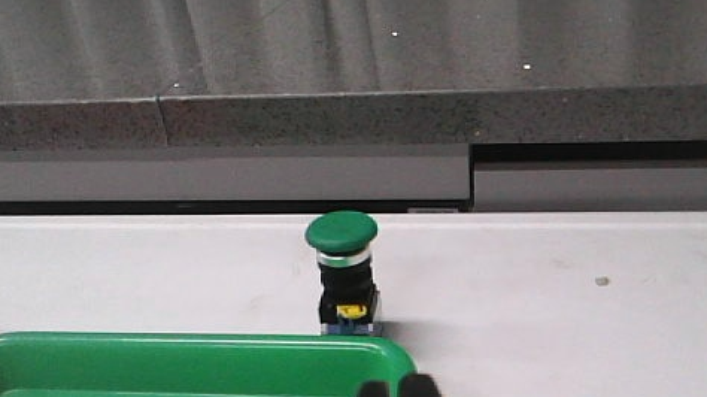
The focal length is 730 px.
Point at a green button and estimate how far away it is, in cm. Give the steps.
Location: (339, 232)
Opposite edges: (306, 232), (376, 232)
Size in the image = 376 − 306 = 70 px
Physical size ≈ 3.7 cm
Depth = focal length × physical size / size in the image = 730 × 3.7 / 70 = 38.6 cm
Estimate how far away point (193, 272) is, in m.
0.512
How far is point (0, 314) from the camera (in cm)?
48.0
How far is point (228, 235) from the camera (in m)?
0.556
